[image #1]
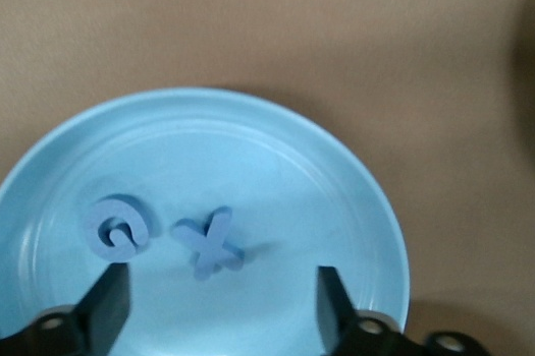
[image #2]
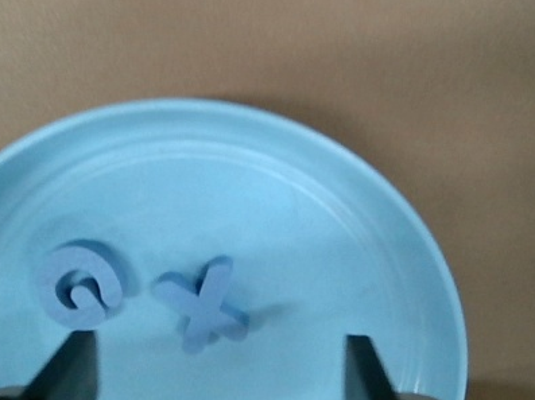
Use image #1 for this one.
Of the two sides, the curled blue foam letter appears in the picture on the left.
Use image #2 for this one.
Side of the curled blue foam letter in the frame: left.
